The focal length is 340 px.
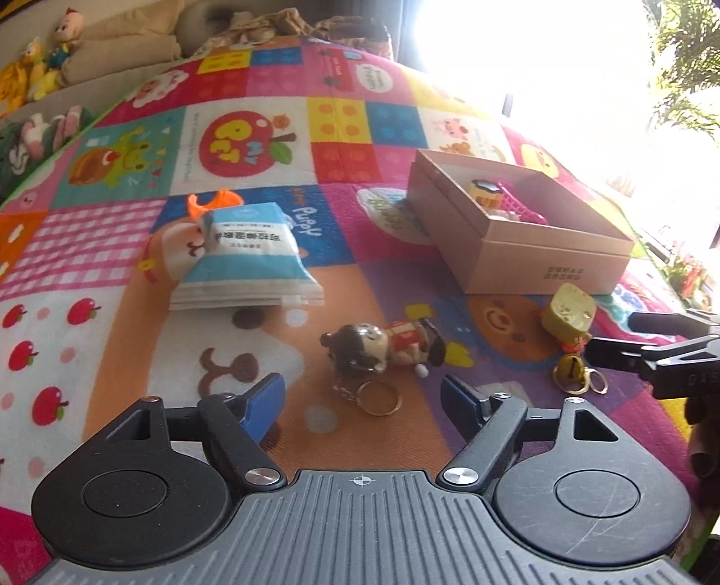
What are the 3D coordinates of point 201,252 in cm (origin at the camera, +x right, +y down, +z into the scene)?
(-14.4, -4.1, 27.9)

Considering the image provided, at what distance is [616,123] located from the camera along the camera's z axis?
1.507 m

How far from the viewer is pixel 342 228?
33.5 centimetres

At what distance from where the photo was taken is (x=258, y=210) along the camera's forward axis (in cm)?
25.2

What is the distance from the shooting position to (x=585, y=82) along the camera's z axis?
1.643m

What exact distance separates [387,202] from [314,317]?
0.728 feet

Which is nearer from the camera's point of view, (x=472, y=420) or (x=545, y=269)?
(x=472, y=420)

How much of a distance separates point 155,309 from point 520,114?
304.2cm

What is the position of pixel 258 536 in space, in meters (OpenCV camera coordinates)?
(-0.017, 0.039, 0.043)

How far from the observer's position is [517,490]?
2.07 inches

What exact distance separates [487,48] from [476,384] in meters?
3.394

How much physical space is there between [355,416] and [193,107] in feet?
1.724

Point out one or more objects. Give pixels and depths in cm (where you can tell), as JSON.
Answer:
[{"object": "blue-and-white tissue pack", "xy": [247, 256], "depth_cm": 21.0}, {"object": "doll keychain", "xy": [382, 346], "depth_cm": 18.0}, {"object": "bright window", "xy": [562, 55]}, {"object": "orange clip", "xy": [215, 200], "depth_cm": 31.9}]

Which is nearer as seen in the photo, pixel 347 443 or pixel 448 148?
pixel 347 443

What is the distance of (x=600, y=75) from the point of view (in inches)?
59.12

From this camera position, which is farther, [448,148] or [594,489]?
[448,148]

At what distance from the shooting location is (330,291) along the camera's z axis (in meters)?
0.255

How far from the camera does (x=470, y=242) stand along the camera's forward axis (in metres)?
0.257
